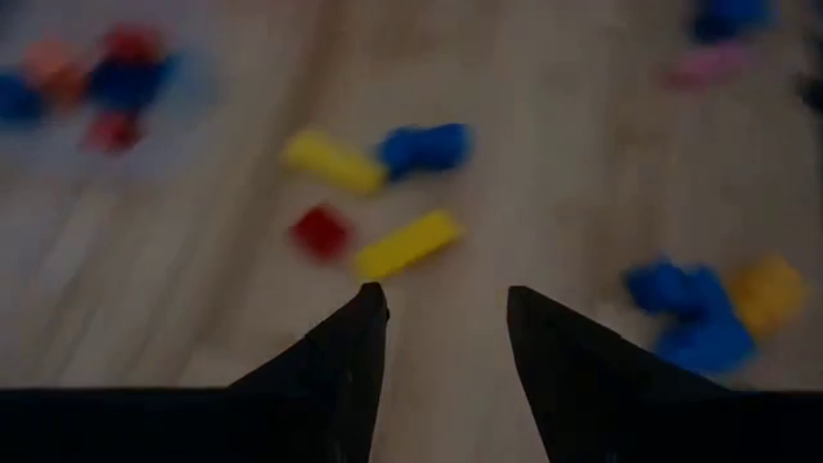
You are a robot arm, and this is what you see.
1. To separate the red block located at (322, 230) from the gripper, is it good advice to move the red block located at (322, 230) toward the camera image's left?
yes
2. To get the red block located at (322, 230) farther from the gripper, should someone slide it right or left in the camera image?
left
